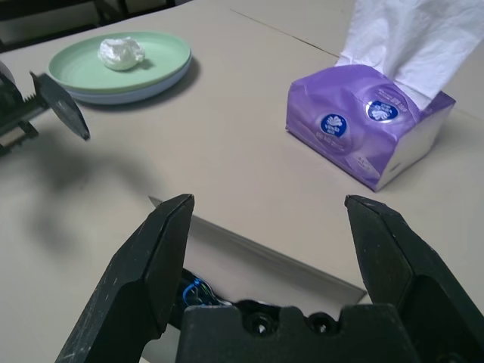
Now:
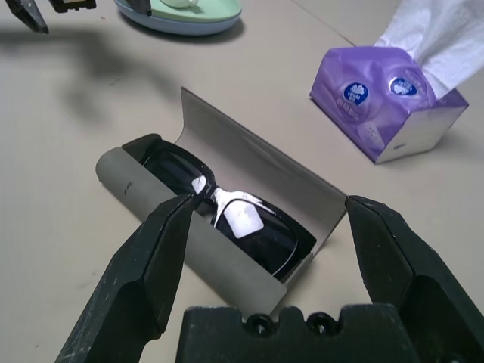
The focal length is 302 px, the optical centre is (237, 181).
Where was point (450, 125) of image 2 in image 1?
[441, 124]
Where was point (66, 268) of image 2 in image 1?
out of view
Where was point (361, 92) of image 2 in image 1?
[339, 124]
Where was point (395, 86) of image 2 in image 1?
[373, 112]
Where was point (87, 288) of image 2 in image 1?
out of view
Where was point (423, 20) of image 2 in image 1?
[382, 30]
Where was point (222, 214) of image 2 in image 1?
hidden
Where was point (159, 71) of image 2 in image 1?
[125, 155]
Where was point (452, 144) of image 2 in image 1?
[448, 134]
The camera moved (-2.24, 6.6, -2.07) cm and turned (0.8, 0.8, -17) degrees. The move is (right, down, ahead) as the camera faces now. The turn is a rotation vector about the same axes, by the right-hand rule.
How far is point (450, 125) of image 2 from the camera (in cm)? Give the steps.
Same point in image 1: (441, 124)
Lens distortion: small
Corrected for the turn = (441, 124) rotated by (-0.8, -0.8, 17) degrees = (442, 190)
Shift in y = 190 - 125 = 65 px
Pixels from centre = 190 - 181 = 9 px
Depth = (focal length * move down - pixels from centre * move ahead) / shift = (302 * 6.6 - 9 * (-2.07)) / 65 = (1993.2 - (-18.63)) / 65 = 2011.83 / 65 = 31.0 cm
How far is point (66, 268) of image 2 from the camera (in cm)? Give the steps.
Same point in image 1: out of view, so can't triangulate
Estimated depth ~ 17.1 cm
